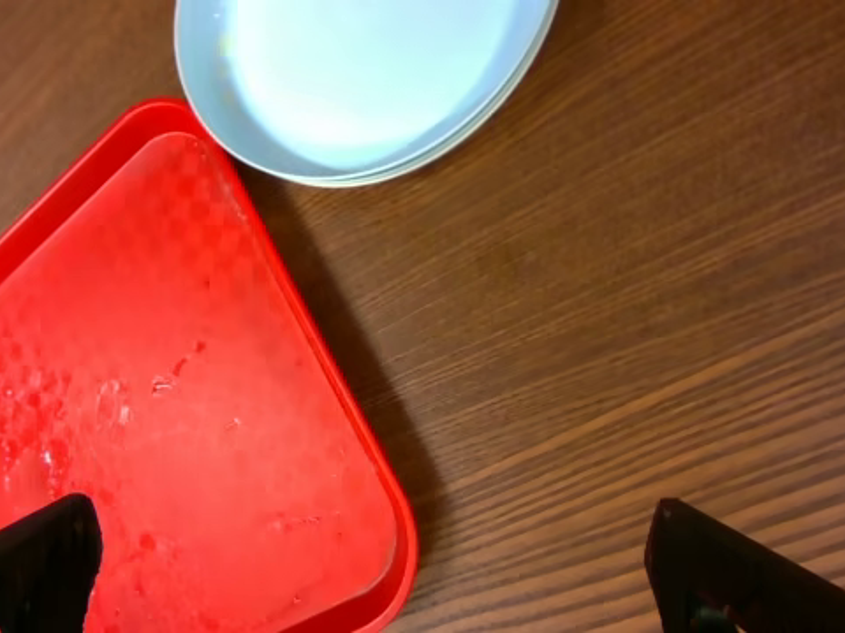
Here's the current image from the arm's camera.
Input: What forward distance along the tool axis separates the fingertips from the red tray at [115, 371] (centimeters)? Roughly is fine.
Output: 21 cm
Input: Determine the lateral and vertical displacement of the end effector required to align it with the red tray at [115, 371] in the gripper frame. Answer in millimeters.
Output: 151 mm to the left and 96 mm down
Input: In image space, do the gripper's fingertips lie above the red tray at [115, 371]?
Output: no
